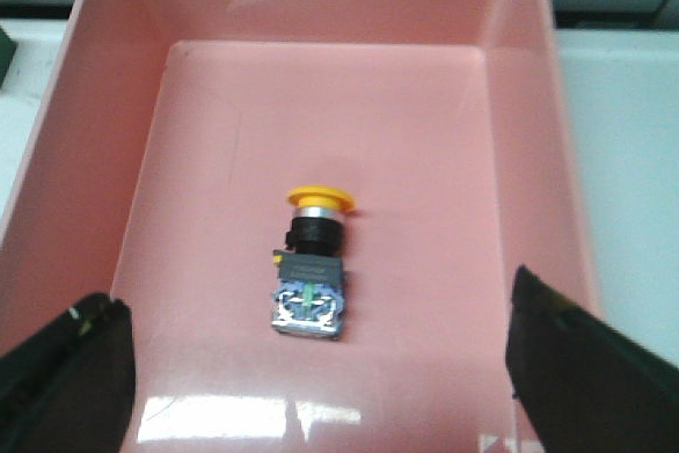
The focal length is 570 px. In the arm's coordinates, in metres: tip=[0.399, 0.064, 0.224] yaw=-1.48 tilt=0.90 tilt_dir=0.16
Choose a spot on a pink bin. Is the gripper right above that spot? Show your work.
Pink bin: at (247, 59)
Where the gripper would land: (353, 440)
Gap right in the image ≈ -0.059 m
Gap up in the image ≈ 0.238 m
Image right, in the arm's axes = (cos(yaw), sin(yaw)) = (cos(-1.48), sin(-1.48)) = (0.091, -0.996)
Image up, in the arm's axes = (-sin(yaw), cos(yaw)) = (0.996, 0.091)
Move = gap right · image right + gap up · image up = -0.059 · (0.091, -0.996) + 0.238 · (0.996, 0.091) = (0.232, 0.080) m
Goal = tip + move = (0.399, 0.064) + (0.232, 0.080) = (0.631, 0.144) m
Distance to move = √(0.232² + 0.080²) = 0.245 m
Lined up (within 0.02 m)? 0.245 ≥ 0.02, so no
